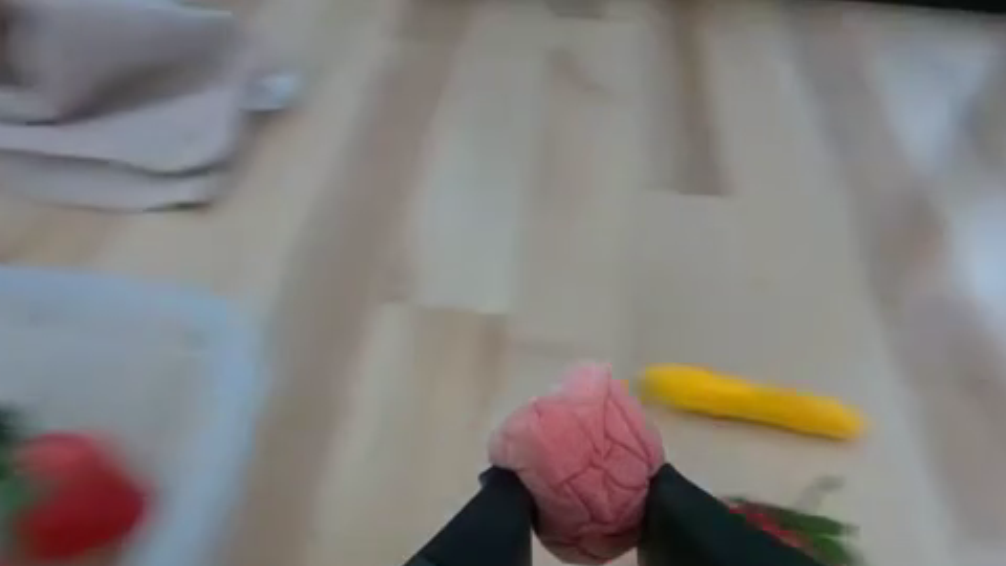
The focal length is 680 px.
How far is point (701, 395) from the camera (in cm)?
21.2
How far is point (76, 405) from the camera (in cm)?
20.9
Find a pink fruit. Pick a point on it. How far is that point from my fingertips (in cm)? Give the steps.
Where the fingertips would meet: pixel (580, 497), depth ≈ 11.0 cm
Pink fruit: pixel (577, 460), depth ≈ 9.8 cm
Forward = object depth - fingertip depth = 9.8 - 11.0 = -1.2 cm
Right of the fingertips ≈ -0.2 cm
Down from the fingertips ≈ -0.7 cm
Distance = √(forward² + right² + down²) = √((-1.2)² + (-0.2)² + (-0.7)²) = 1.4 cm
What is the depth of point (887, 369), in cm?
23.2
